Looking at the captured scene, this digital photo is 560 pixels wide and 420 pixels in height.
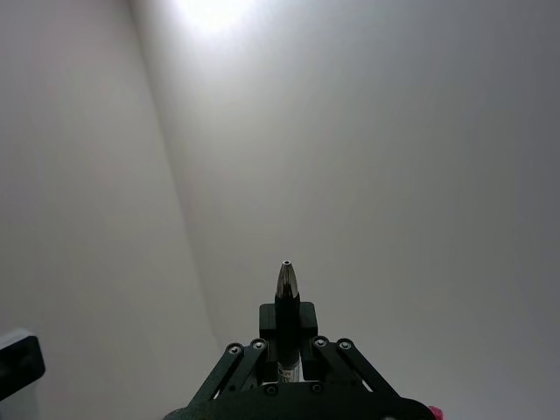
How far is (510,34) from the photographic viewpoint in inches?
13.95

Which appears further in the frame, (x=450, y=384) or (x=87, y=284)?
(x=87, y=284)

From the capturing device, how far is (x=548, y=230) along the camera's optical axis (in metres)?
0.353

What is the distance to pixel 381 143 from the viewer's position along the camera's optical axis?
487mm

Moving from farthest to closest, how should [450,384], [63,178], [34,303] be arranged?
[63,178] → [34,303] → [450,384]

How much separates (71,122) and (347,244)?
598mm

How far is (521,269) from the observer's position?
0.377m

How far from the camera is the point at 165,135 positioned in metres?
0.923

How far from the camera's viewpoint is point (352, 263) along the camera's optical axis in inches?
22.10

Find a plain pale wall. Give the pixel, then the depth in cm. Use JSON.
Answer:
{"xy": [367, 157], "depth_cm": 50.8}

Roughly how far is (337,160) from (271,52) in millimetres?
234

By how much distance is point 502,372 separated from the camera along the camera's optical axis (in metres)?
0.408

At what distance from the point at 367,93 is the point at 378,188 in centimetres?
13.8

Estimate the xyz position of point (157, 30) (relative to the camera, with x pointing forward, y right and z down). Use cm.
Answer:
(86.4, -30.5, -45.6)

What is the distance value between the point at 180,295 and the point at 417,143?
2.214 feet

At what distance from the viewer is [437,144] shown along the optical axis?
43.0 centimetres

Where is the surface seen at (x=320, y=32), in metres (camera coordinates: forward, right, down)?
(0.530, 0.066, -0.275)

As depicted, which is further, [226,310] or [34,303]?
[226,310]
